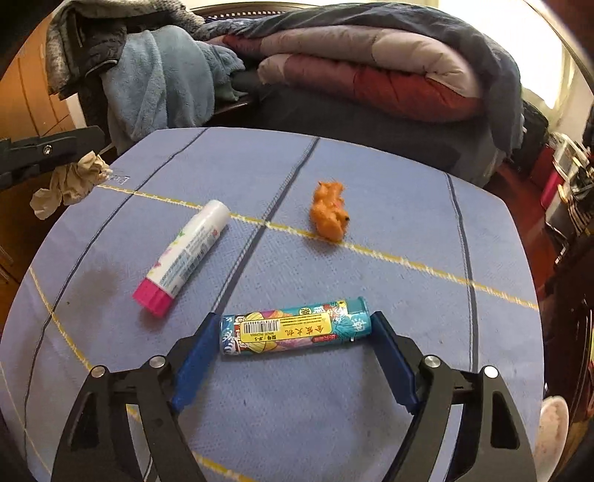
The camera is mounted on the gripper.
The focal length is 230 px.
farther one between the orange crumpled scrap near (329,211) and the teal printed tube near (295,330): orange crumpled scrap
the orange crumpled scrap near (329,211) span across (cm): 2.5
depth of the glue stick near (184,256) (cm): 12.4
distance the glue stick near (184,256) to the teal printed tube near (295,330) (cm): 7.7
